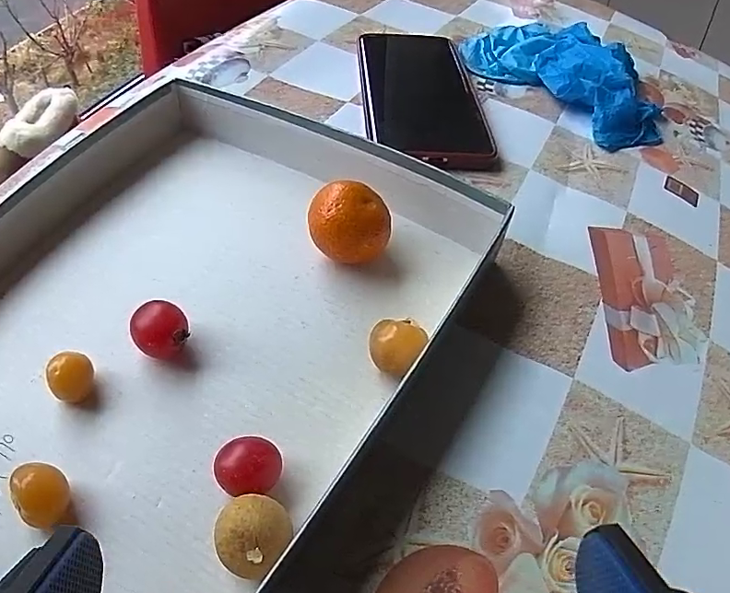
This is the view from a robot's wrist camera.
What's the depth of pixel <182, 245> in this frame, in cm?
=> 26.5 centimetres.
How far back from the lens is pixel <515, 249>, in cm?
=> 28.2 centimetres.
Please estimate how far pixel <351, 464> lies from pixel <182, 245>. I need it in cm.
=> 13.9 centimetres.
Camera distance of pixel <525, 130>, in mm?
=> 355 millimetres.
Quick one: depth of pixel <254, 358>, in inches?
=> 8.9 inches.
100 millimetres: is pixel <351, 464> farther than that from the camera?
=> Yes.
